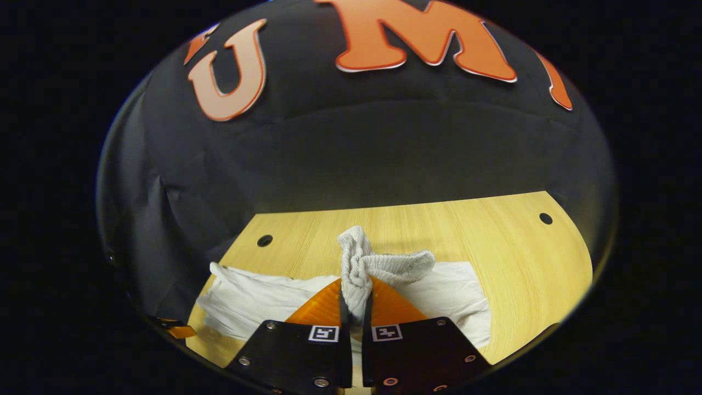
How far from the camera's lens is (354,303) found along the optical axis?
0.097 metres

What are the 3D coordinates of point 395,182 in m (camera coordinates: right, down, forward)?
(0.103, -0.051, 0.404)

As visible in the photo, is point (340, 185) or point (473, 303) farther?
point (340, 185)

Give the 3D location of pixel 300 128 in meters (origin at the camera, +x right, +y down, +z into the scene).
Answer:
(-0.116, -0.186, 0.349)

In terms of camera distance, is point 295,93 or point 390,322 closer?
point 390,322

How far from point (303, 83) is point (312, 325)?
1.372 ft

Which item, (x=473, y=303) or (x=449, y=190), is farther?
(x=449, y=190)

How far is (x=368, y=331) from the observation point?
61 millimetres

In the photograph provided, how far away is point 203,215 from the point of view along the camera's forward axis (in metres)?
0.565

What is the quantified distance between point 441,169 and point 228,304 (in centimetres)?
53.9

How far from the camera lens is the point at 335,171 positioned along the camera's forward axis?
0.408 m

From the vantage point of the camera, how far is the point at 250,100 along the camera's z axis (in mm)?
305

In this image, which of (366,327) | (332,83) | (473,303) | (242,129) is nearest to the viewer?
(366,327)

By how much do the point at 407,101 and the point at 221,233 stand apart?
0.872m

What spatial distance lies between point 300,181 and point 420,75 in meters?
0.401

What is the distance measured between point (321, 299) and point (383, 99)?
0.364m

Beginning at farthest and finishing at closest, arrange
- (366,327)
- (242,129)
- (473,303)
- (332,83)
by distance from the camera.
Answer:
(242,129), (332,83), (473,303), (366,327)

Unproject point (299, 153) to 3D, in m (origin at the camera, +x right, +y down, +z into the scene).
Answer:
(-0.125, -0.131, 0.390)

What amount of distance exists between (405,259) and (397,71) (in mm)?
359

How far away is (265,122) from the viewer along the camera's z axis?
0.349 metres

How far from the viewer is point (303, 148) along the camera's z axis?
38.0cm

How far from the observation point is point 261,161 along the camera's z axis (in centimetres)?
41.7

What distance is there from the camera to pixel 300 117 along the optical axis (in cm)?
33.1
